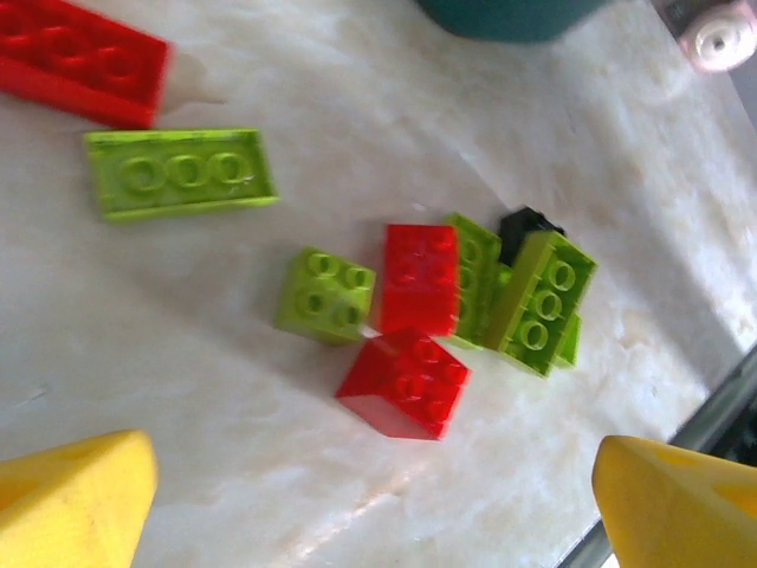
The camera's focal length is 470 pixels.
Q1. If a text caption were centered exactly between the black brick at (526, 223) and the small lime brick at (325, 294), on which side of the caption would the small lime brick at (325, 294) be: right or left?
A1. left

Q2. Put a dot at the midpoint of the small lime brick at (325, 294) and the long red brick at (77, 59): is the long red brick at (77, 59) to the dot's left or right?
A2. left

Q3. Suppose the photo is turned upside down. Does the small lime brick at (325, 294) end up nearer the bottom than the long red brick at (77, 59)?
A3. no

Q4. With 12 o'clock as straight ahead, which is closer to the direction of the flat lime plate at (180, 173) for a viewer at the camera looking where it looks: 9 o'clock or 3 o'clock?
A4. 9 o'clock

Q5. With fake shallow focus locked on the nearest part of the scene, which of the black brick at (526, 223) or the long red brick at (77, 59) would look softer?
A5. the black brick

